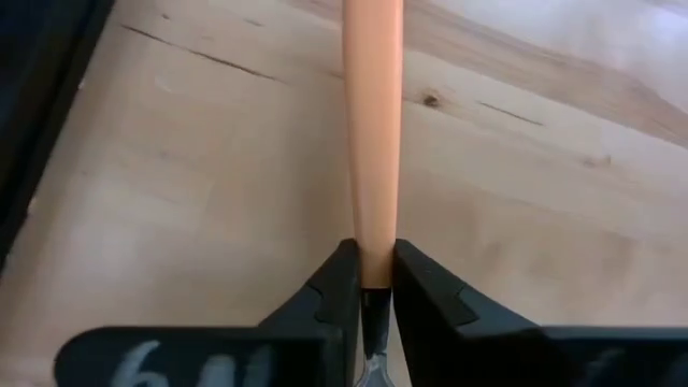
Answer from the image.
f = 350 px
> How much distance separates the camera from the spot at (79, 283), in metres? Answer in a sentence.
The range from the camera to the spot at (79, 283) is 0.112 m.
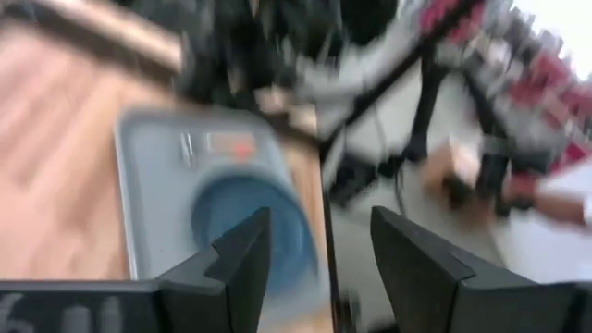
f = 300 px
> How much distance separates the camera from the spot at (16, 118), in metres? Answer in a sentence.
The range from the camera to the spot at (16, 118) is 0.474 m.
